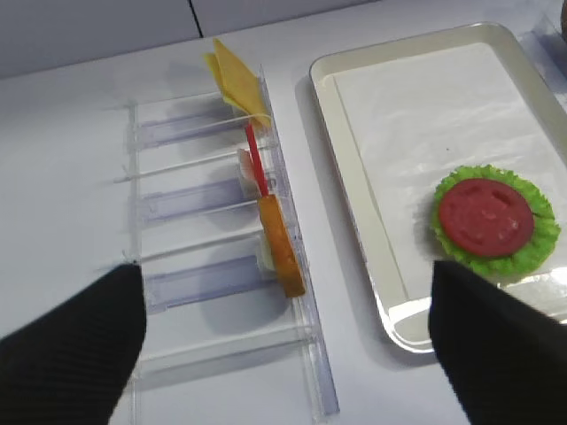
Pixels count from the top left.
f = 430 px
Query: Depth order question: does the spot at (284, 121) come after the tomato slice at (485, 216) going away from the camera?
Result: yes
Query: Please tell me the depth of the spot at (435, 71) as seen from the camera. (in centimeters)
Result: approx. 54.2 centimeters
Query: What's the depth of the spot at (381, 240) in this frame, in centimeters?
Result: approx. 44.3 centimeters
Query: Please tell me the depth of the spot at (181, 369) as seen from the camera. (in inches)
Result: approx. 15.8 inches
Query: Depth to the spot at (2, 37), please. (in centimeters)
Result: approx. 56.8 centimeters
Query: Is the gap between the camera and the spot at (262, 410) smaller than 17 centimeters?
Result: no
